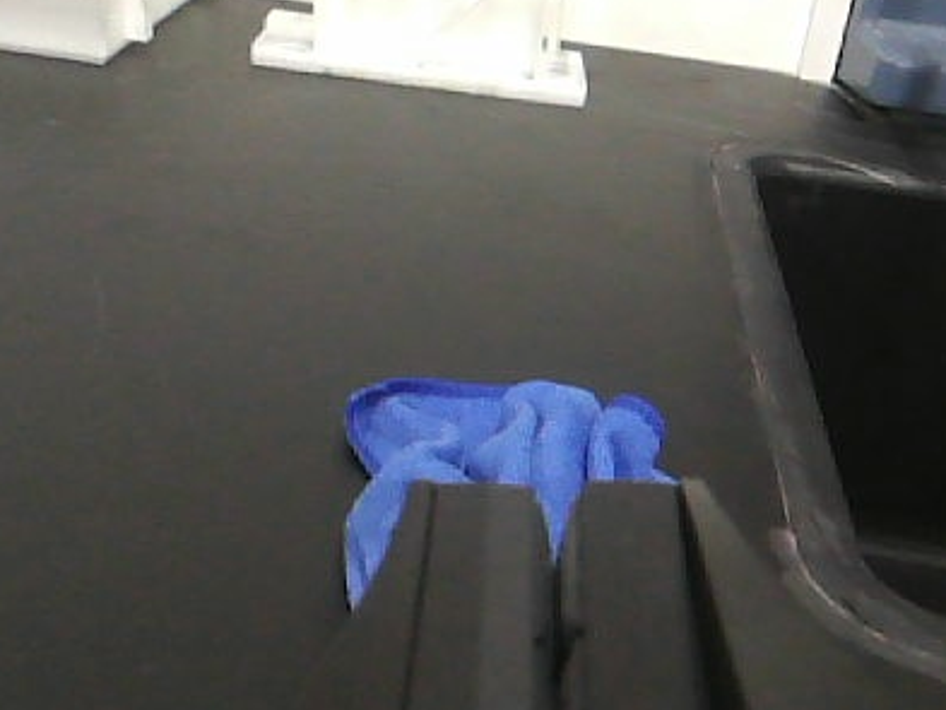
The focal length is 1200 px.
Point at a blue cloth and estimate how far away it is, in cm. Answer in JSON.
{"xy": [547, 436], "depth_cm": 37.2}
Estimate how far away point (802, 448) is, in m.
0.466
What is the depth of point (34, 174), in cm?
59.8
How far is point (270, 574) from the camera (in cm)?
36.5
